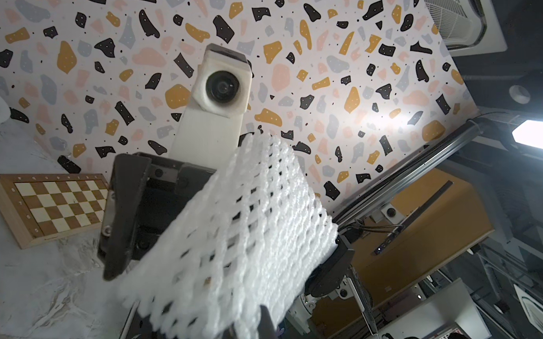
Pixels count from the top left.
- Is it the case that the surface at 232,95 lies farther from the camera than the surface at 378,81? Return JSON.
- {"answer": false}
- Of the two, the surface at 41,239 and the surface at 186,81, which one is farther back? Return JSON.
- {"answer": "surface at 186,81"}
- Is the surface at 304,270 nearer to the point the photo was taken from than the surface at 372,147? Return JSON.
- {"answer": true}
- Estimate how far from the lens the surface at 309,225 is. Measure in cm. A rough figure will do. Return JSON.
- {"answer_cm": 13}
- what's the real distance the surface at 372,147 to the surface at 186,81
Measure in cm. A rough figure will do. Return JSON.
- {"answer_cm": 54}
